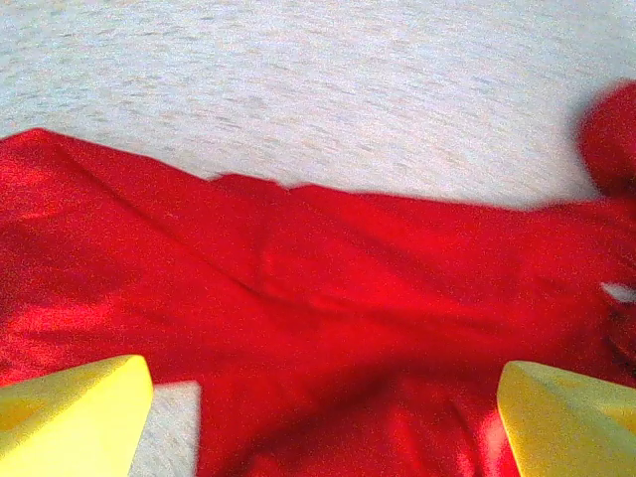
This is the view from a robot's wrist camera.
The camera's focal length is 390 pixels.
Question: please estimate depth for the point at (497, 65)
(Unit: cm) Leave out the unit.
Answer: 29.4

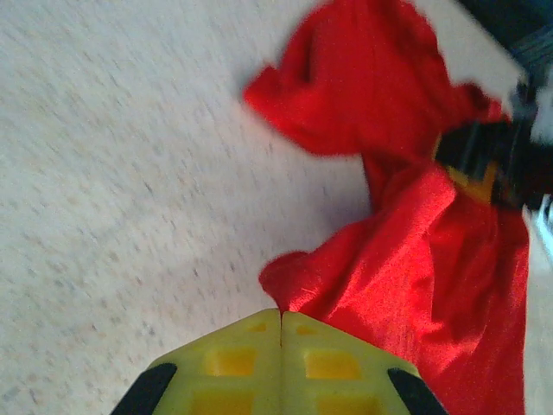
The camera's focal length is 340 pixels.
Question: please estimate depth for the point at (376, 196)
(Unit: cm) Leave out the unit.
Answer: 33.4

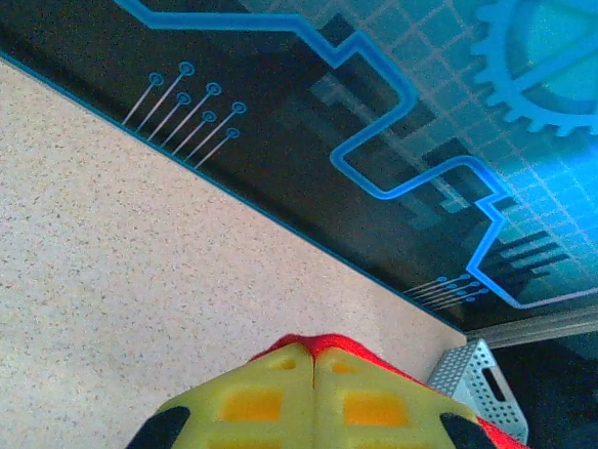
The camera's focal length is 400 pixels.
Question: please estimate depth for the point at (19, 242)
(Unit: cm) Leave out the unit.
Answer: 38.4

